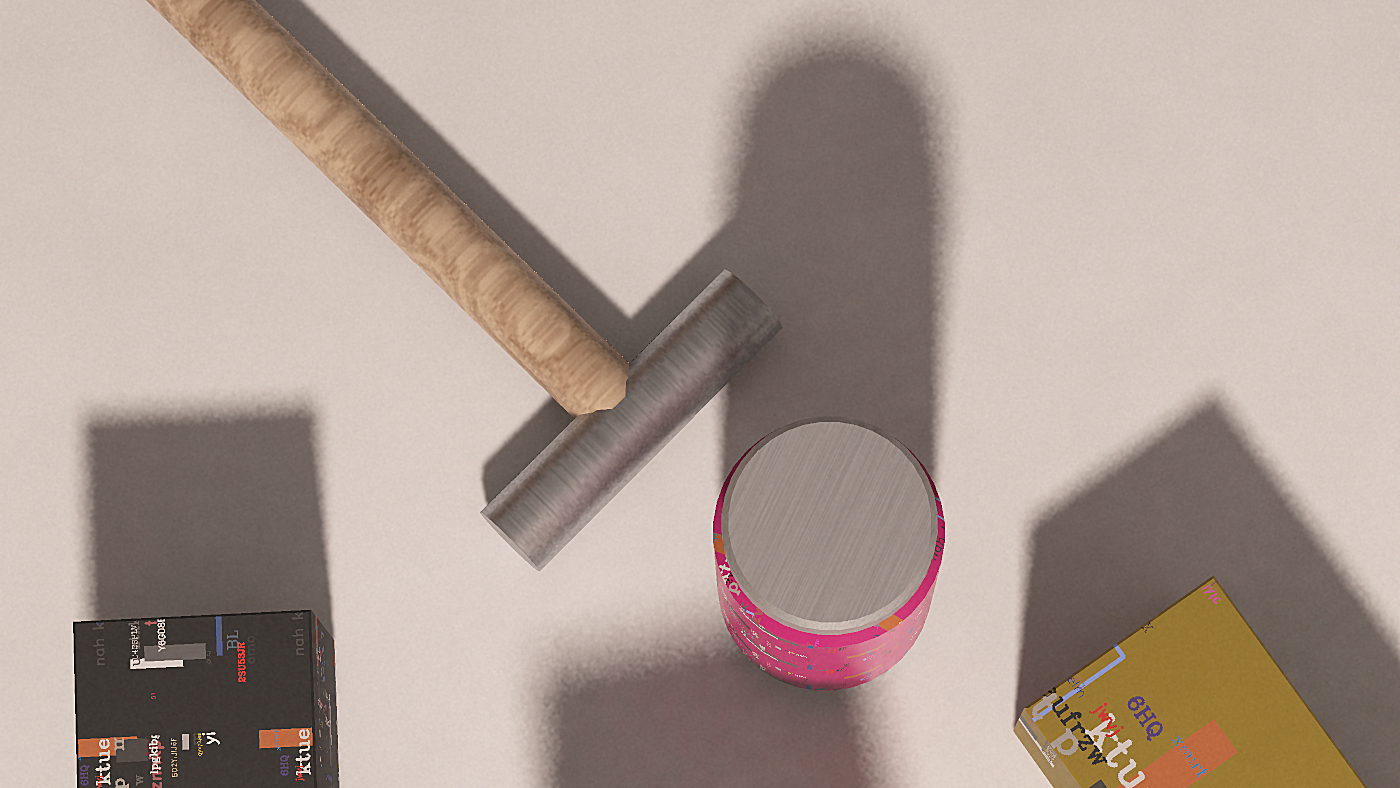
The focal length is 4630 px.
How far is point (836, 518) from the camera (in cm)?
134.0
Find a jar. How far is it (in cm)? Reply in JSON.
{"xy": [827, 552], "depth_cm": 133.8}
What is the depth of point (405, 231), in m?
1.478
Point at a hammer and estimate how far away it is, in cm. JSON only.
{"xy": [493, 286], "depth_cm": 147.2}
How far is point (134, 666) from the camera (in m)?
1.400
